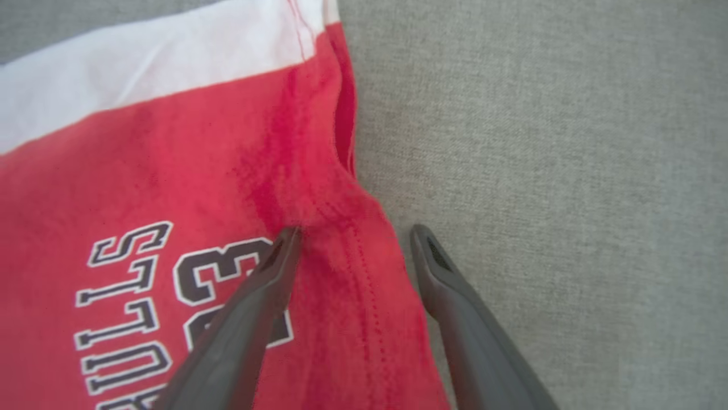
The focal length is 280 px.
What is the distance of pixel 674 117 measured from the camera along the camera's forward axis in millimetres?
99
